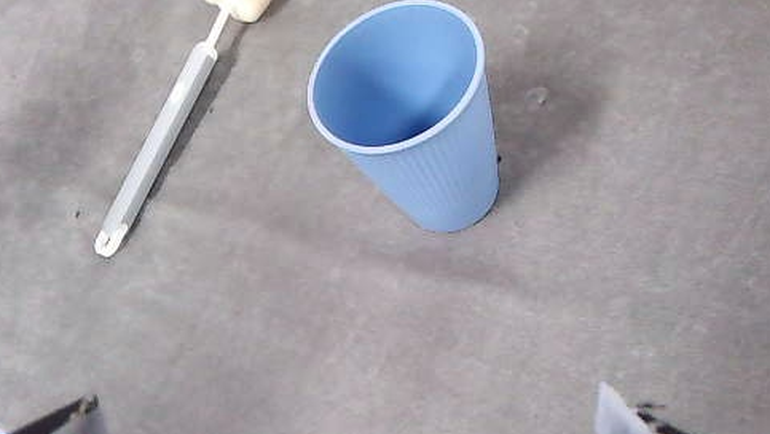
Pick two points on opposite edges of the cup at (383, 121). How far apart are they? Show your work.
Real size ≈ 7.9 cm
Edges: (319, 131), (491, 107)
Apparent size = sqrt((491 - 319)^2 + (131 - 107)^2) = 174 px
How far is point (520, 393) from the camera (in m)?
0.356
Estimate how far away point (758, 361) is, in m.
0.324
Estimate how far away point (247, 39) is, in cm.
52.2
